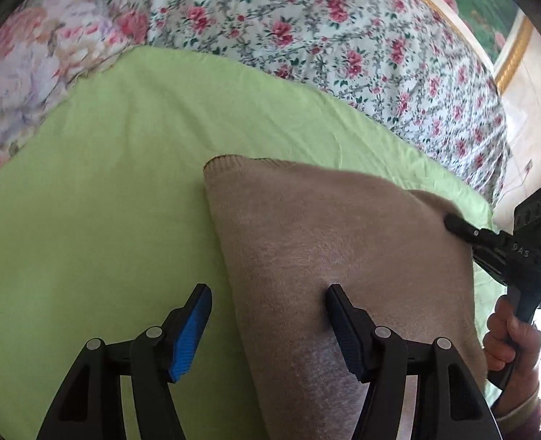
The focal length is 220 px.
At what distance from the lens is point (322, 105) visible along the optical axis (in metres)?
0.344

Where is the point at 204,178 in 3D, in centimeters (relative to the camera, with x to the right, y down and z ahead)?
(-5.7, -3.7, 18.7)

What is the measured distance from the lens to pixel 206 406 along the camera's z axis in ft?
0.346

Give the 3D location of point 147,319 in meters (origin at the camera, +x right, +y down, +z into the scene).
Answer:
(-0.083, 0.066, 0.123)

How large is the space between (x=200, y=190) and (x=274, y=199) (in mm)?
80

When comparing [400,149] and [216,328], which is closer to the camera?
[216,328]

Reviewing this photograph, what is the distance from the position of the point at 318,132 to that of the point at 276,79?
125 mm

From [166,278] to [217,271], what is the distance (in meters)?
0.040

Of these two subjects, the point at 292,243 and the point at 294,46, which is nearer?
the point at 292,243

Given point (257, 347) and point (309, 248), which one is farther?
point (309, 248)

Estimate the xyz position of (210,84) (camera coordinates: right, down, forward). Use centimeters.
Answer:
(-8.5, -19.5, 27.1)

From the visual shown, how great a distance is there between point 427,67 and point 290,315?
21.37 inches

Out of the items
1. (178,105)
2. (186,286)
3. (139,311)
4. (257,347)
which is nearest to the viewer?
(257,347)

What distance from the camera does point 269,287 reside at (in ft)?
0.372

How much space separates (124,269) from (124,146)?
132 mm

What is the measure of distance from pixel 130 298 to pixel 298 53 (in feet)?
1.366

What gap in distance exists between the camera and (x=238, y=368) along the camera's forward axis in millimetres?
129

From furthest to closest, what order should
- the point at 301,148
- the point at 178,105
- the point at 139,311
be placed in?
the point at 301,148, the point at 178,105, the point at 139,311

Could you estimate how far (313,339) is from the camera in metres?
0.095

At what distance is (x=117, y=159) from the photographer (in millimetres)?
177

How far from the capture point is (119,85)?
8.47 inches

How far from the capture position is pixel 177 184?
0.191 m

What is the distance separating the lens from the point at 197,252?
0.545 ft
